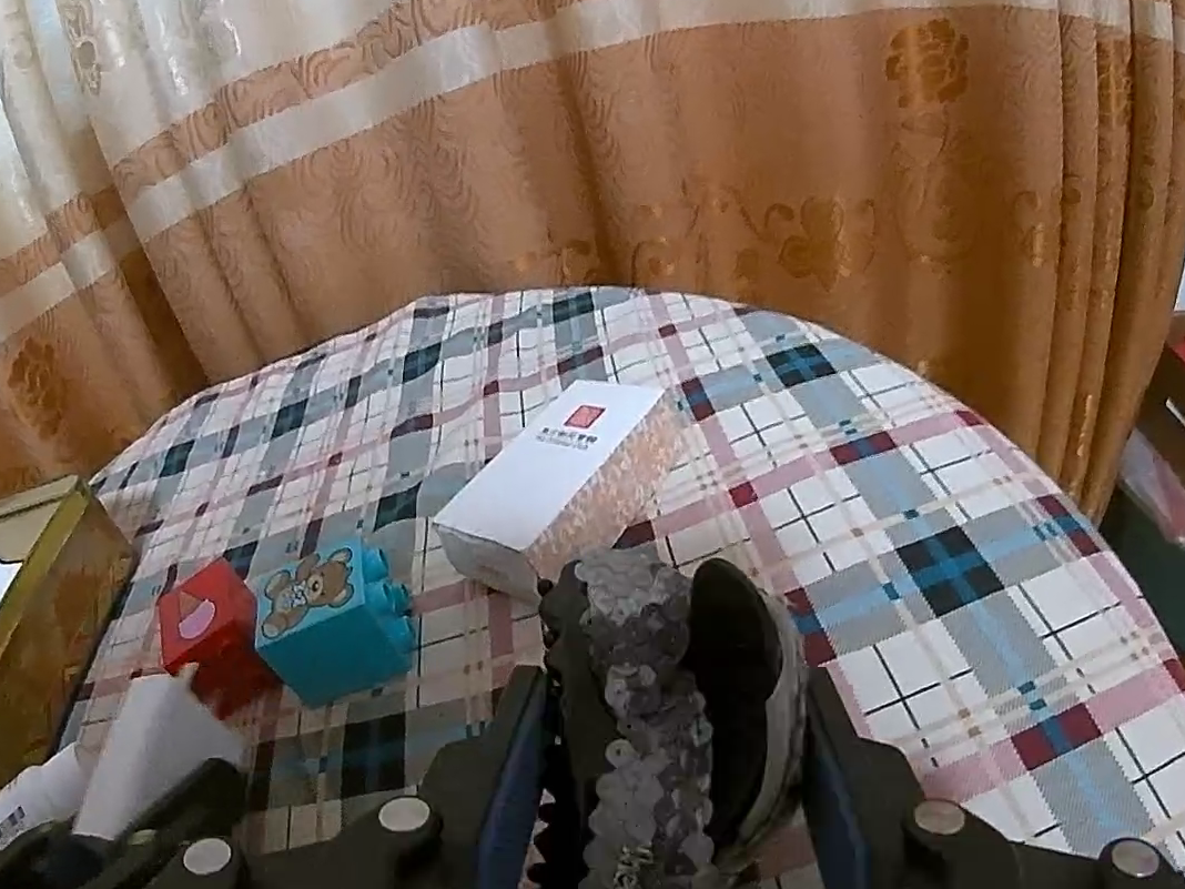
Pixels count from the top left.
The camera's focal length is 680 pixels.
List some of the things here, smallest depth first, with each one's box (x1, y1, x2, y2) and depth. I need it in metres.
blue toy block: [255, 536, 416, 706]; 0.170 m
red toy block: [156, 558, 280, 718]; 0.176 m
white cardboard box: [434, 381, 681, 599]; 0.200 m

